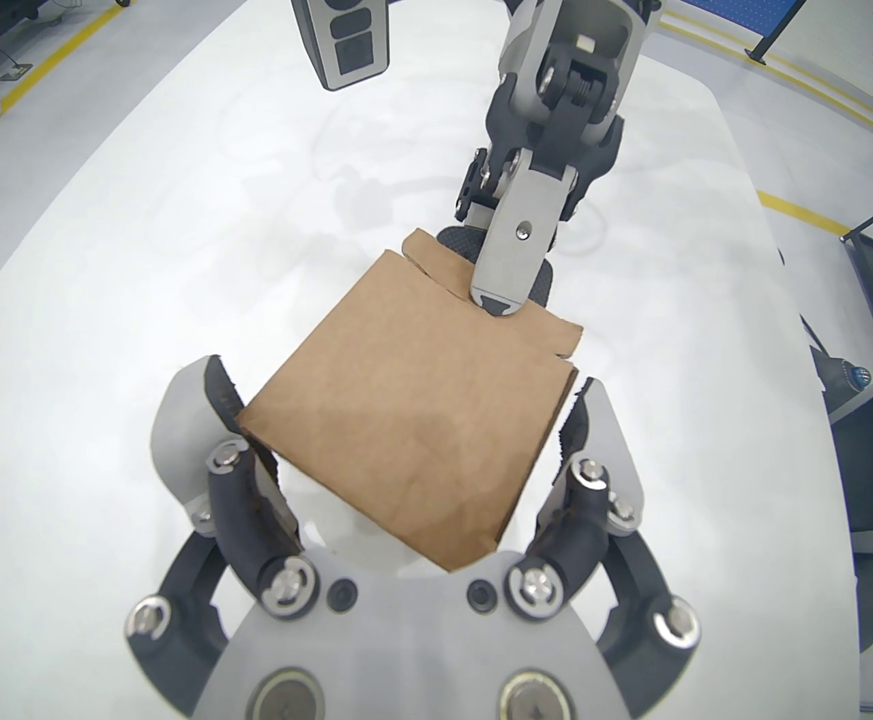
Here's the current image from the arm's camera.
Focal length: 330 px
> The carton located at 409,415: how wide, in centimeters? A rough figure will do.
8
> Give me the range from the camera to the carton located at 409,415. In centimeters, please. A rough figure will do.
9
